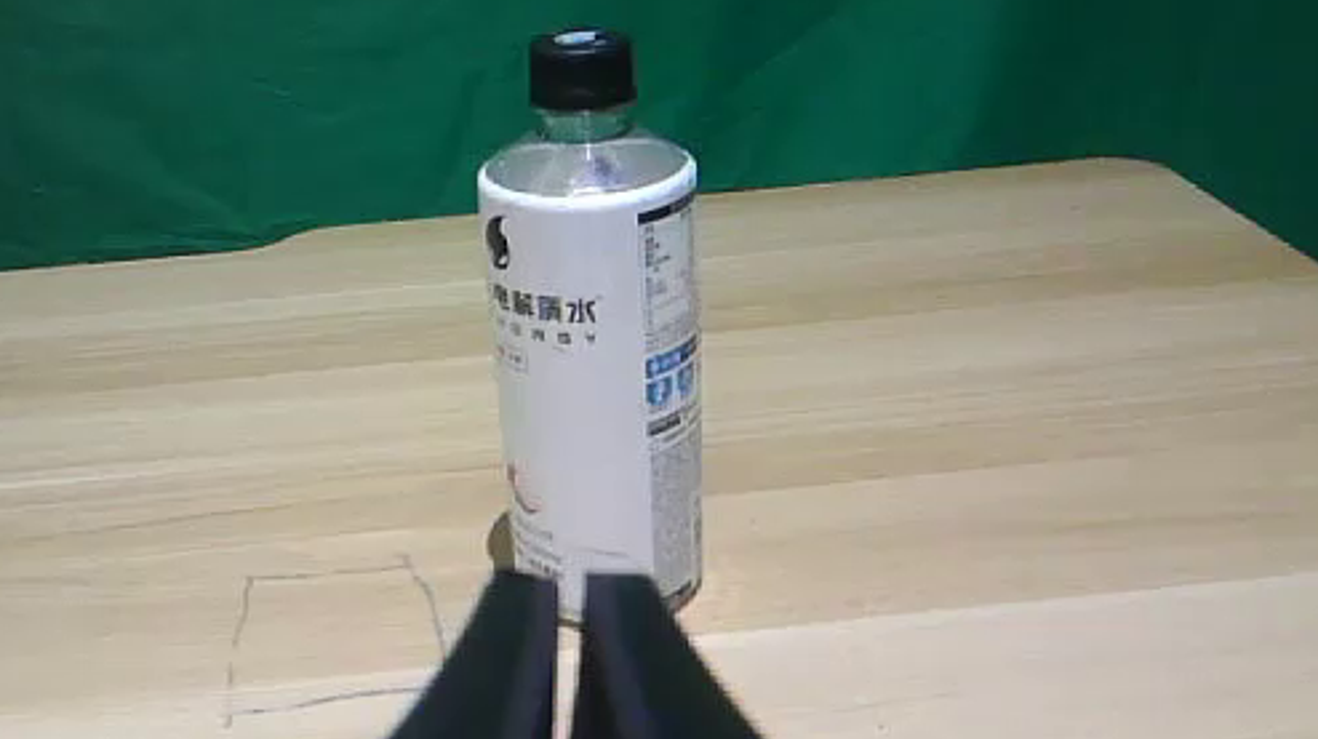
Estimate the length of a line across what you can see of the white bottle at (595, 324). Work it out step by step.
Real size ≈ 6.2 cm
Opposite edges: (495, 327), (698, 321)
Size in the image = √((698 - 495)² + (327 - 321)²) = 203 px
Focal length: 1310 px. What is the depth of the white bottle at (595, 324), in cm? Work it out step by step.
Distance = focal length × real size / size in the image = 1310 × 6.2 / 203 = 40.0 cm
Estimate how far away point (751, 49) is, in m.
0.871
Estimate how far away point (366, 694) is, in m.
0.414
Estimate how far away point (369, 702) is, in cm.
41.0
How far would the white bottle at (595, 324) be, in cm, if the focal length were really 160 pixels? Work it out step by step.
Distance = focal length × real size / size in the image = 160 × 6.2 / 203 = 4.9 cm
